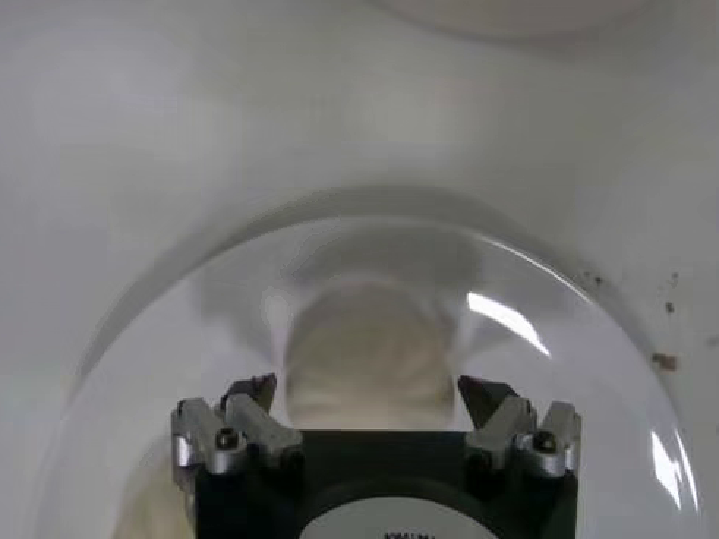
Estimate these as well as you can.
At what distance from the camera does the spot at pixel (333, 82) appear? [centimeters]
Roughly 26.4 centimeters from the viewpoint.
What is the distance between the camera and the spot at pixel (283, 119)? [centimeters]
I'd say 26.0 centimeters.
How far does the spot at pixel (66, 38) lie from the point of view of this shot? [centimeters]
It's 25.4 centimeters away.
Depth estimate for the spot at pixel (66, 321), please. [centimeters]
I'd estimate 24.0 centimeters.
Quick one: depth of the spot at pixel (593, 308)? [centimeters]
24.6 centimeters or so.
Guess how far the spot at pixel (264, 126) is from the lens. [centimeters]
About 25.9 centimeters from the camera.
